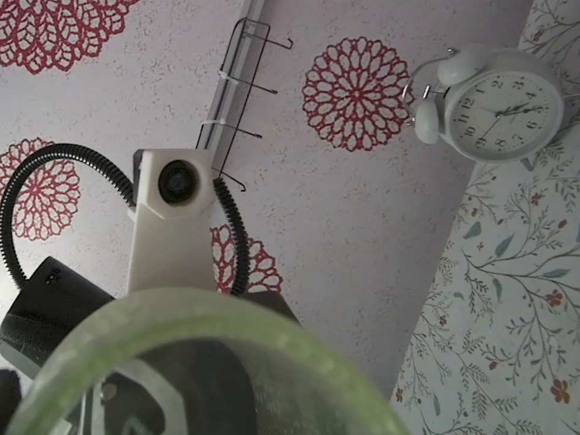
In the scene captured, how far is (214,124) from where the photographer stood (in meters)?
0.636

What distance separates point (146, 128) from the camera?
2.095 feet

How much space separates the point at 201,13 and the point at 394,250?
47.6 cm

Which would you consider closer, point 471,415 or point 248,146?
point 471,415

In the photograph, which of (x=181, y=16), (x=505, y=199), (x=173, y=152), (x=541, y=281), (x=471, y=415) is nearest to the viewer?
(x=173, y=152)

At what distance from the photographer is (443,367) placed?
1.936ft

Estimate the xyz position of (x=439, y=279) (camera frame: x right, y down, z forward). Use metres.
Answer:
(0.190, 0.073, 0.649)

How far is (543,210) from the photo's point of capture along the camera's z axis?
1.687 ft

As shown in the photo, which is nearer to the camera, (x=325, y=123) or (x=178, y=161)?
(x=178, y=161)

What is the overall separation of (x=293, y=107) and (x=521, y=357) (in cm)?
40.2

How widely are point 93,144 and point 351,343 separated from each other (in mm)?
527

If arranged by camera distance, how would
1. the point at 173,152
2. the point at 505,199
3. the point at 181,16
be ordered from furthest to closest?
the point at 181,16
the point at 505,199
the point at 173,152

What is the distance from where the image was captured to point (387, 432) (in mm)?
79

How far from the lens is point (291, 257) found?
707 millimetres

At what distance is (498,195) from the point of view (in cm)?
58.8

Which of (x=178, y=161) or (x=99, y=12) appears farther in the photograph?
(x=99, y=12)

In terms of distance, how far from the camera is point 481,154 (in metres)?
0.533

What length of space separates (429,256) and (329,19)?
1.264 feet

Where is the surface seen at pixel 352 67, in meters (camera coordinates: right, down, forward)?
(0.094, -0.227, 0.681)

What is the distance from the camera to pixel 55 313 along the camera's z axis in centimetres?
23.1

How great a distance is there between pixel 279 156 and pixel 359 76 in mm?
172

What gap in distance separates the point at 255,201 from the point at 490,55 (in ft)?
1.167

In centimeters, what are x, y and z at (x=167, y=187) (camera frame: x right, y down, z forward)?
(-6.0, -1.3, 19.1)
